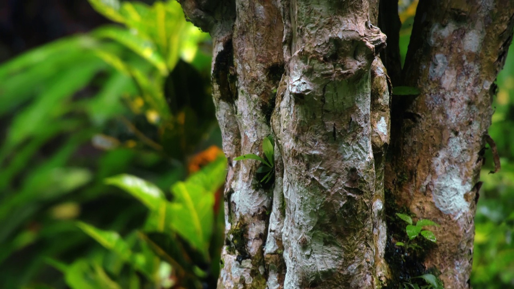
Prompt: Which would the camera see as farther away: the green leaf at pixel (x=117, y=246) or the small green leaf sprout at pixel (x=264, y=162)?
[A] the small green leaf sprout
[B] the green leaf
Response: [B]

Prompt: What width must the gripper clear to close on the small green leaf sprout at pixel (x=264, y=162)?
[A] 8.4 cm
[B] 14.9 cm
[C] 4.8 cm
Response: [C]

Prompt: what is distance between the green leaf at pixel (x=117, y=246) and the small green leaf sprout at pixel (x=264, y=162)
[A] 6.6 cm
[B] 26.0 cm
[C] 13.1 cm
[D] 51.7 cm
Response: [D]

